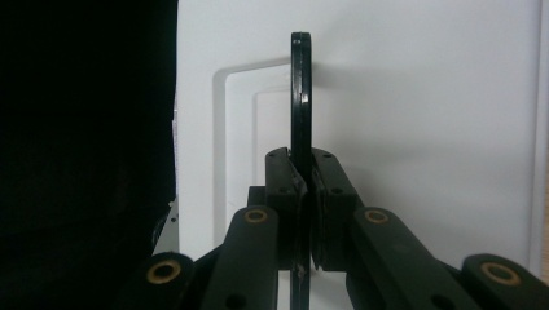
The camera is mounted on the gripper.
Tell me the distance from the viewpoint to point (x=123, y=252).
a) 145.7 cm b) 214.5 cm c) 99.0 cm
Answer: c
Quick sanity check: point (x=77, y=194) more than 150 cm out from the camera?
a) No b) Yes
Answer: a
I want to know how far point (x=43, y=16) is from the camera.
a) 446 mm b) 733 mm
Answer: b
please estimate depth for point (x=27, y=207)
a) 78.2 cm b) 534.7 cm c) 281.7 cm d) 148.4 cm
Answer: a
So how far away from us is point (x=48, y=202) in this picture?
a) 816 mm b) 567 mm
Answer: a
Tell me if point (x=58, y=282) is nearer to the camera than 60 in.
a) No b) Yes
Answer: b
